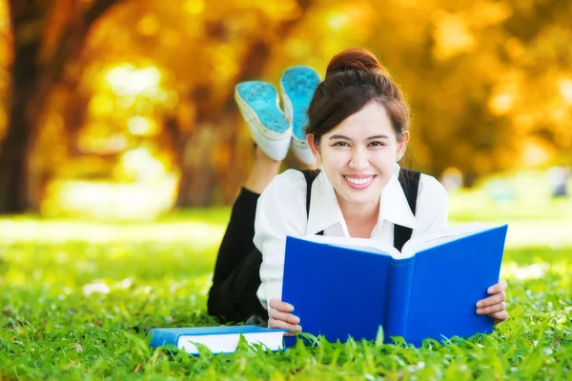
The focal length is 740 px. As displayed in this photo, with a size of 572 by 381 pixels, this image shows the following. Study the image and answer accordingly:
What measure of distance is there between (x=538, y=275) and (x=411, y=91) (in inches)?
727

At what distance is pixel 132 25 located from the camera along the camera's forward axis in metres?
14.3

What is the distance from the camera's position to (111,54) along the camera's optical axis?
16938 mm

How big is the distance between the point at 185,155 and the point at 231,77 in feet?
8.92

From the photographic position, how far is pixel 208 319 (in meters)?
4.14

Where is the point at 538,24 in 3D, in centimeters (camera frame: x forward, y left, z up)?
(1505, -511, 337)

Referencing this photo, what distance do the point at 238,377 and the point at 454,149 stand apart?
30034 mm

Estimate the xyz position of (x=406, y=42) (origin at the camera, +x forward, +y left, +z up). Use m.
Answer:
(22.67, -3.68, 4.52)

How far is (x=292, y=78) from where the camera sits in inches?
182

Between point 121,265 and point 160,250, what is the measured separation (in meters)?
1.52

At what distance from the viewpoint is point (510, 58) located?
57.0 feet

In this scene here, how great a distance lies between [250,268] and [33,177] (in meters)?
12.7

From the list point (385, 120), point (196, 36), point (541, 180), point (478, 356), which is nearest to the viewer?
point (478, 356)

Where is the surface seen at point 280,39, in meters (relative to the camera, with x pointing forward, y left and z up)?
(16.11, 0.11, 3.27)

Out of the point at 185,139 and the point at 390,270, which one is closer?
the point at 390,270

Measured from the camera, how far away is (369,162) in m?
3.12

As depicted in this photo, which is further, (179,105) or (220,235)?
(179,105)

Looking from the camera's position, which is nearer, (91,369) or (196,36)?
(91,369)

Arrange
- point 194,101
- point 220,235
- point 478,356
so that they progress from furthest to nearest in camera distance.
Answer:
point 194,101
point 220,235
point 478,356

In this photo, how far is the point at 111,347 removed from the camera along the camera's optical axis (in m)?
3.24

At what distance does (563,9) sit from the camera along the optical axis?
14.5 m

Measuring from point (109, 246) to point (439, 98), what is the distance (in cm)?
1779

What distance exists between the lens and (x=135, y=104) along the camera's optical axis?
66.7 feet
